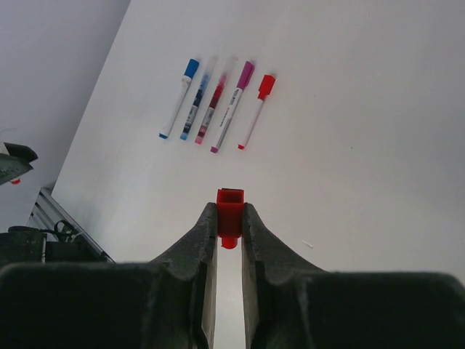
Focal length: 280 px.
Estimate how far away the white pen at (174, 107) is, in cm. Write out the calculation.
Actual size ~ 14.4 cm
Edge pixels: (162, 137), (195, 59)
Size in pixels = sqrt((195 - 162)**2 + (137 - 59)**2) = 85 px
Depth = focal length * actual size / size in pixels = 280 * 14.4 / 85 = 47.4 cm
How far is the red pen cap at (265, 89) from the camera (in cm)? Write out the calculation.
Actual size ~ 3.5 cm
Edge pixels: (261, 99), (271, 75)
Size in pixels = sqrt((271 - 261)**2 + (99 - 75)**2) = 26 px
Depth = focal length * actual size / size in pixels = 280 * 3.5 / 26 = 37.7 cm
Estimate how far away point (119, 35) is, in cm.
69.8
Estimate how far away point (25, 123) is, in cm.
67.9
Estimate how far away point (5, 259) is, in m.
0.43
